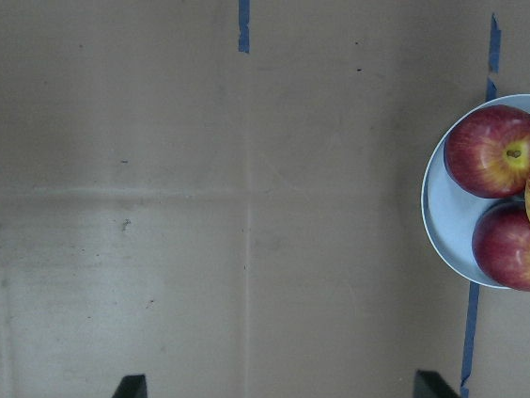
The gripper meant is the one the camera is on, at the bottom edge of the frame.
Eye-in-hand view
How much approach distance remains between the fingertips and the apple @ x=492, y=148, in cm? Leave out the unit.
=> 20
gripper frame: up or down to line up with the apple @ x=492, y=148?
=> up
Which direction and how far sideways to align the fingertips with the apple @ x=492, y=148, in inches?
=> right: 7
